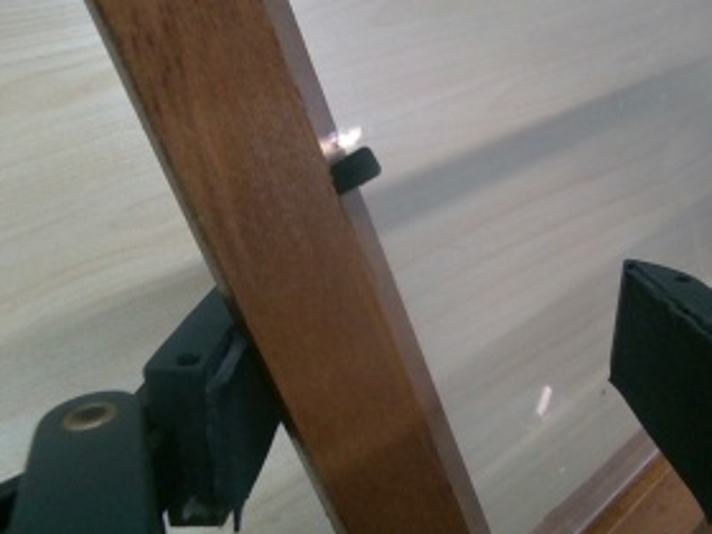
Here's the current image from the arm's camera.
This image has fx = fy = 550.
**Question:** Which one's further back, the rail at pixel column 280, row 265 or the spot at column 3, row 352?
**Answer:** the spot at column 3, row 352

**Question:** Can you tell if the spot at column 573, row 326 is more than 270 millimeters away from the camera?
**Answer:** no

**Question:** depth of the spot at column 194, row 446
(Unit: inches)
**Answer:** approximately 3 inches

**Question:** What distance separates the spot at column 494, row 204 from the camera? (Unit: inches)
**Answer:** approximately 9 inches

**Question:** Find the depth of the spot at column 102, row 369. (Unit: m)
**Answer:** approximately 0.16 meters

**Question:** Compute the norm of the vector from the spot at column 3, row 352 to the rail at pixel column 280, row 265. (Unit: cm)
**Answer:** approximately 12 centimeters

